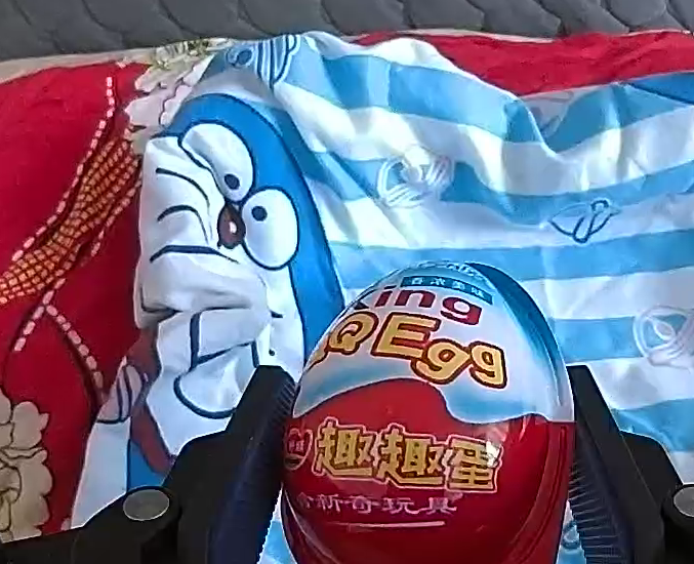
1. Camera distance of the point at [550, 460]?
9cm.
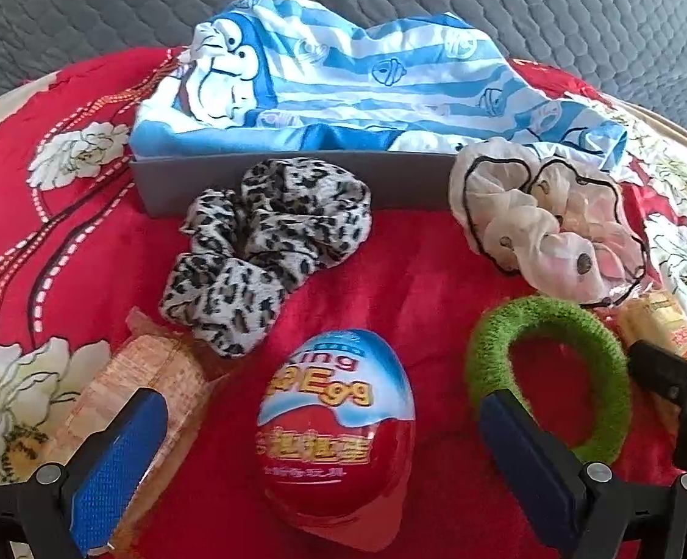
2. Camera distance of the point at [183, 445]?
11cm.
